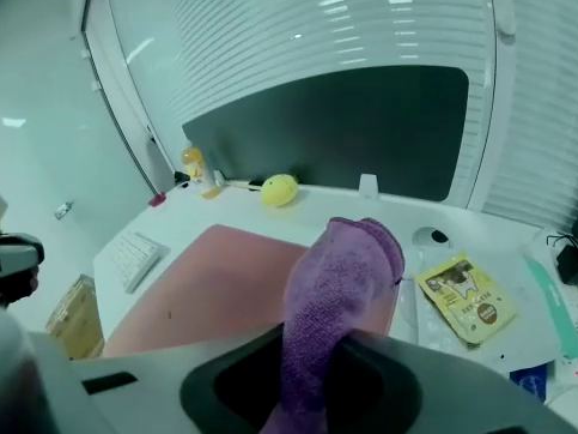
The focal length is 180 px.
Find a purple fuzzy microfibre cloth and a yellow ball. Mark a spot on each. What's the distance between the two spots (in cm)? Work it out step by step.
Purple fuzzy microfibre cloth: pixel (354, 264), depth ≈ 9.4 cm
Yellow ball: pixel (279, 190), depth ≈ 38.8 cm
Difference across the image ≈ 14.9 cm
Depth difference = 38.8 − 9.4 = 29.4 cm
Straight-line distance = √(difference across the image² + depth difference²) = √(14.9² + 29.4²) = 33.0 cm
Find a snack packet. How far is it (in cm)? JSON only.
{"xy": [463, 288], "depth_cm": 15.4}
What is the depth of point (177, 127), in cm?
57.0
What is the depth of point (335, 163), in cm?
36.8
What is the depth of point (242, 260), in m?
0.323
